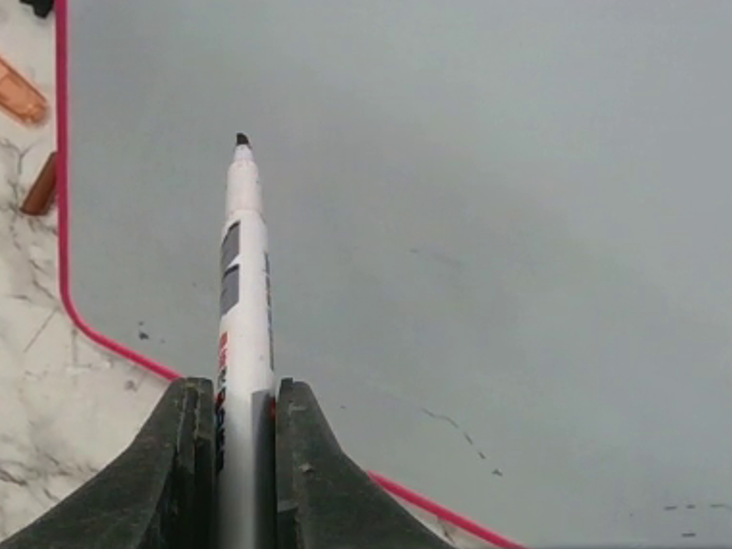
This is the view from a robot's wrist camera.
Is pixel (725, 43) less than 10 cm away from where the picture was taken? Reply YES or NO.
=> NO
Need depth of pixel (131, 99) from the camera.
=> Approximately 34.2 cm
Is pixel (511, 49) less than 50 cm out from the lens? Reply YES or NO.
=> YES
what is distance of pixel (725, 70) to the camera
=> Approximately 24.7 cm
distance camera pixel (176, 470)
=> Approximately 9.5 cm
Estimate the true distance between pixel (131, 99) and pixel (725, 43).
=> Approximately 22.1 cm
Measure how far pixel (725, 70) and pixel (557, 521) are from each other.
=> Approximately 19.5 cm
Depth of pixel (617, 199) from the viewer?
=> Approximately 27.7 cm
